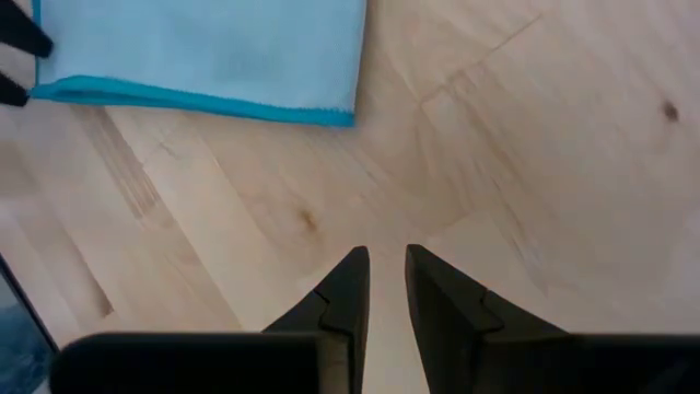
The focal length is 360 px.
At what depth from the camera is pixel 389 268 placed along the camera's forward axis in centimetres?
15.1

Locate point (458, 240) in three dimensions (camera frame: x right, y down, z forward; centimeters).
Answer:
(4.2, 1.6, 13.7)

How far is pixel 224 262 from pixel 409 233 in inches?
4.02

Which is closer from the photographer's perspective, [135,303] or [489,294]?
[489,294]

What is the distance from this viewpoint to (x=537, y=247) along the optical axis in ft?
0.415

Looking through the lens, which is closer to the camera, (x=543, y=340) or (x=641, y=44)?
(x=543, y=340)

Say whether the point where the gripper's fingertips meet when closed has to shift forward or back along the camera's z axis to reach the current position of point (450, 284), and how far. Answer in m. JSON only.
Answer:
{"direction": "back", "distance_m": 0.032}

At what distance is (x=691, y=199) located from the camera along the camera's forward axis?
107mm

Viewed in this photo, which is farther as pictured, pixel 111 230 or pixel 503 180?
pixel 111 230

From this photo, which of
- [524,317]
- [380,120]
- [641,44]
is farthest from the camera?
[380,120]

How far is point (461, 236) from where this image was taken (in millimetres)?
136

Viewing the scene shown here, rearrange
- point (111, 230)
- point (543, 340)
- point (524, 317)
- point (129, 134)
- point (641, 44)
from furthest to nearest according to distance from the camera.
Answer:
point (111, 230) > point (129, 134) > point (641, 44) > point (524, 317) > point (543, 340)

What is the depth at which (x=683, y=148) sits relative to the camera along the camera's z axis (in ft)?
0.345

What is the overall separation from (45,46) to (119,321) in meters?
0.170

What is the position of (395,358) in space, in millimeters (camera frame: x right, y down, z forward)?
(20, 72, 159)

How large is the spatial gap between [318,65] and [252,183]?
6.3 cm

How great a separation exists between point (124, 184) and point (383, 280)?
0.161m

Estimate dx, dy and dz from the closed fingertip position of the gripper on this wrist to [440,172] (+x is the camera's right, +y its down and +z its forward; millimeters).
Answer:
(23, -29, 25)

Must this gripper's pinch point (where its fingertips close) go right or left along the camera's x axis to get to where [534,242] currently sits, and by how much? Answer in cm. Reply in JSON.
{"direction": "right", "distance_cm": 5.6}

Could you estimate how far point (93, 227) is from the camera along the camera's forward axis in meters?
0.224

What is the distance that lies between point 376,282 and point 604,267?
0.084 metres

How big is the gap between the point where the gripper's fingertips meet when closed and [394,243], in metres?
0.039

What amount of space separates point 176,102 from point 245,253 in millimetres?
81

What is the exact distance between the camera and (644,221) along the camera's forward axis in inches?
4.42

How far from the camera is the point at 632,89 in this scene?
4.20 inches

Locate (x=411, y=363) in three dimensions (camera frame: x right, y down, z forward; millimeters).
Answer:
(27, 73, 156)

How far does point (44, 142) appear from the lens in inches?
8.85
